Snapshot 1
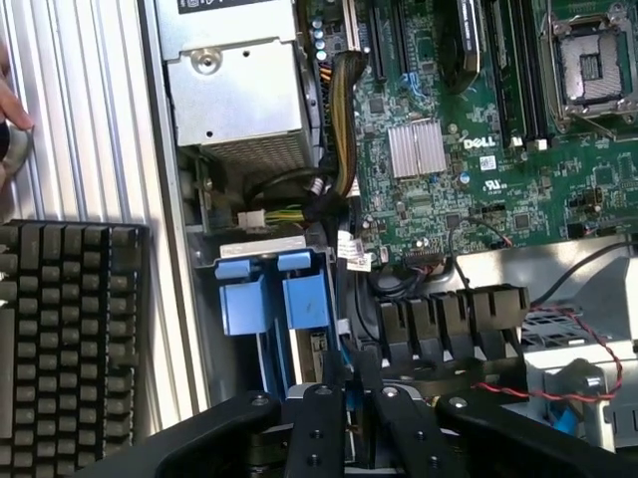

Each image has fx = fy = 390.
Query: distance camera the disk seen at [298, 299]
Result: 20.3 centimetres
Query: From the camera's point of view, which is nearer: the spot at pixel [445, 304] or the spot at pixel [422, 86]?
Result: The spot at pixel [445, 304]
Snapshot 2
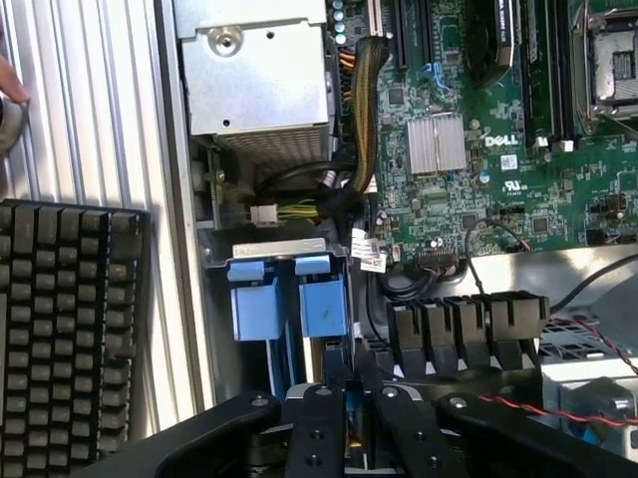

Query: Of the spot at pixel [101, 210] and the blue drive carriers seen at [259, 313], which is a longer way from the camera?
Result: The spot at pixel [101, 210]
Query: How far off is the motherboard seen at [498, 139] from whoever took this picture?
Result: 31.9 centimetres
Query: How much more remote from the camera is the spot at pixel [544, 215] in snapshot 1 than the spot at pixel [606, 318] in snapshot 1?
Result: 6.1 centimetres
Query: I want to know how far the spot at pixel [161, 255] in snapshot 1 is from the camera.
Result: 36.9 centimetres
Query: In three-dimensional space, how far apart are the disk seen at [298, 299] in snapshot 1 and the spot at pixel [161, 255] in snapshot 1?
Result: 21.7 centimetres
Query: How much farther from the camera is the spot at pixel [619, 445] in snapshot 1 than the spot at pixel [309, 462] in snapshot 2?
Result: 18.1 centimetres
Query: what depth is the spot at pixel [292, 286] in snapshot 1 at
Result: 20.3 centimetres
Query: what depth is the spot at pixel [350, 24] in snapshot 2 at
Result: 31.4 centimetres
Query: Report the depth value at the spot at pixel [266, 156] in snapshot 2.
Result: 24.1 centimetres
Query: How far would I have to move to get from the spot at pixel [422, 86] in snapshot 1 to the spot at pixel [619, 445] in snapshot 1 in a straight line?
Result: 30.1 centimetres
